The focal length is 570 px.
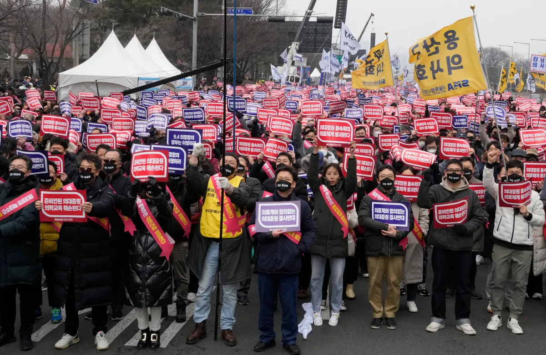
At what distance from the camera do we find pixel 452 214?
19.9 feet

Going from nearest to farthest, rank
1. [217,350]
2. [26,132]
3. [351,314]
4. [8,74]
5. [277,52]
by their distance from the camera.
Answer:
[217,350] < [351,314] < [26,132] < [8,74] < [277,52]

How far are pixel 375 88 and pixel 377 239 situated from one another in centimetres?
813

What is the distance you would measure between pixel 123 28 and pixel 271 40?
1438 cm

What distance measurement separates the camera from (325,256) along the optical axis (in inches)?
245

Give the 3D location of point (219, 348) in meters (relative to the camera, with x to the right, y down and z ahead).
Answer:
(-0.53, 1.69, 5.64)

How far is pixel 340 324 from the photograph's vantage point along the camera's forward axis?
21.0 feet

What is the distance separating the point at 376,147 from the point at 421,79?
9.06ft

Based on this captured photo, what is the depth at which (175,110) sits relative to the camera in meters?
14.6

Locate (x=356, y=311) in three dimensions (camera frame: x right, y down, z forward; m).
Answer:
(0.99, 1.59, 6.81)

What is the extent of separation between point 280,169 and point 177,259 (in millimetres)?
1698

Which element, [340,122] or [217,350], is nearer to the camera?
[217,350]

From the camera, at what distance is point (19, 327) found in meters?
6.03

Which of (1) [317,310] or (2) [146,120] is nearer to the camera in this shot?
(1) [317,310]

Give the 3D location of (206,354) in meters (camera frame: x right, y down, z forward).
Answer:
(-0.64, 1.70, 5.50)

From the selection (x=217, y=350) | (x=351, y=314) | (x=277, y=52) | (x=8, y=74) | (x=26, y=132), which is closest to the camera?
(x=217, y=350)

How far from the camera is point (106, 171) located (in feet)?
20.2

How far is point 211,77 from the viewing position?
52156 mm

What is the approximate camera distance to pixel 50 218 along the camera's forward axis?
17.9ft

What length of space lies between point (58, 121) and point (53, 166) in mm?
4233

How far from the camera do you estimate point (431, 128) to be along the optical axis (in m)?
12.7

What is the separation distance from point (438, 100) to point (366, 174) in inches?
782
